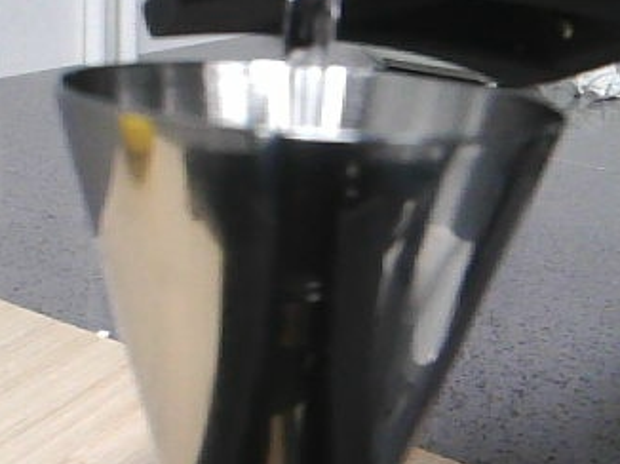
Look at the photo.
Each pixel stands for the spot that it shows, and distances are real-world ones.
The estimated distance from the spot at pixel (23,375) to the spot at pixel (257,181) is twenty-six centimetres.
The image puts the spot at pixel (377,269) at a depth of seven centimetres.
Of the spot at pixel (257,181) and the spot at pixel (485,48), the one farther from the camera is the spot at pixel (485,48).
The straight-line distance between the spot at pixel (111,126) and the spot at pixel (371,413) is three centimetres.
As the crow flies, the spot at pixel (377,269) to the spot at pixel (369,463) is two centimetres.
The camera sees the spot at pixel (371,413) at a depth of eight centimetres.
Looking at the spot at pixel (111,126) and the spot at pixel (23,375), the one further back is the spot at pixel (23,375).
